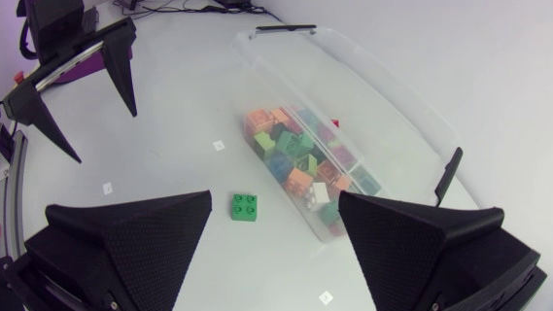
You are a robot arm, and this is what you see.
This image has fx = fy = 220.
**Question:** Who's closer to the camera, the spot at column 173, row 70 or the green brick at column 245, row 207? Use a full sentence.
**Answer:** Of the green brick at column 245, row 207 and the spot at column 173, row 70, the one nearer the lens is the green brick at column 245, row 207.

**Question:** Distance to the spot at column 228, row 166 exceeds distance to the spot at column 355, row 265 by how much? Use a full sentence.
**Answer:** Measured from the camera, the spot at column 228, row 166 sits behind the spot at column 355, row 265 by 59 mm.

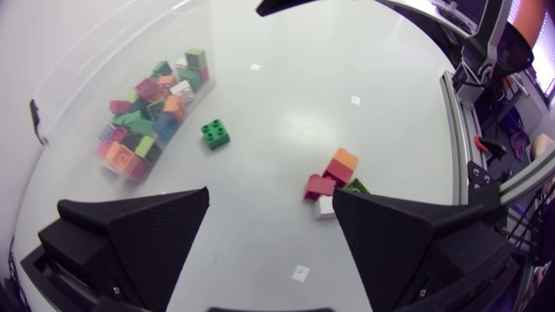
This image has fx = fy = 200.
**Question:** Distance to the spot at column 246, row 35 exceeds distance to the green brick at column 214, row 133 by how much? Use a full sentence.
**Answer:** Measured from the camera, the spot at column 246, row 35 sits behind the green brick at column 214, row 133 by 149 mm.

